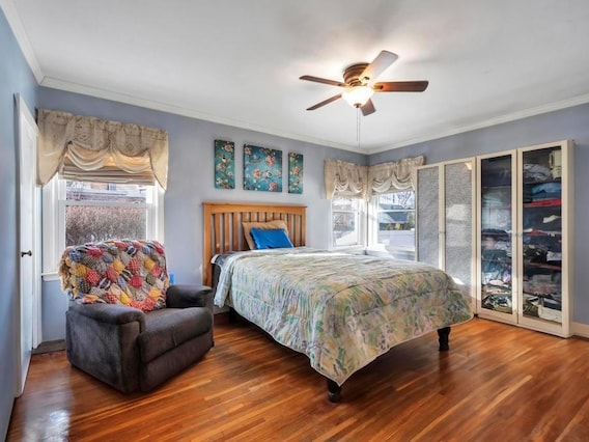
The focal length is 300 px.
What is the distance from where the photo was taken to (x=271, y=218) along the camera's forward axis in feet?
13.7

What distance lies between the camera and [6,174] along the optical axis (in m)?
1.71

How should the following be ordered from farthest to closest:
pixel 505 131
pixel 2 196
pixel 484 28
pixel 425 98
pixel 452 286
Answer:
pixel 505 131 → pixel 425 98 → pixel 452 286 → pixel 484 28 → pixel 2 196

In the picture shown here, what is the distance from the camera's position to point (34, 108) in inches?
99.4

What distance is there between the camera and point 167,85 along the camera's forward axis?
281 cm

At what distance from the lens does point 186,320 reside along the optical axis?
225 cm

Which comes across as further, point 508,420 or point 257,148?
point 257,148

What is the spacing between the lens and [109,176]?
2.96 m

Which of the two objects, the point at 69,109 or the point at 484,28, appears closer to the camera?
the point at 484,28

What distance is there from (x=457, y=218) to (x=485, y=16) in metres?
2.55

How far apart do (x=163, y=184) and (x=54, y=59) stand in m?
1.35

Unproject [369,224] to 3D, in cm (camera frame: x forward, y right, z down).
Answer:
(542, 134, 7)

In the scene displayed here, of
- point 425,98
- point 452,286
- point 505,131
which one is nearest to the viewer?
point 452,286

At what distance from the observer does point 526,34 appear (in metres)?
2.10

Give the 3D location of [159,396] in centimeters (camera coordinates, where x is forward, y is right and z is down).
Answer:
(195, -91, 117)

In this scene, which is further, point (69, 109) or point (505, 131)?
point (505, 131)

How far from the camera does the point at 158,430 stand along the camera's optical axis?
5.38 ft

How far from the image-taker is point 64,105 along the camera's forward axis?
2.73 m

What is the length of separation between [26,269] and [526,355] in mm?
4172

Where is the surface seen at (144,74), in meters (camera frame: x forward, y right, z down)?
(2.58, -1.33, -1.30)

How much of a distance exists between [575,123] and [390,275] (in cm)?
278

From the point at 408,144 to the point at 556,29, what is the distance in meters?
2.77

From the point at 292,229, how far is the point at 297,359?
2.13m
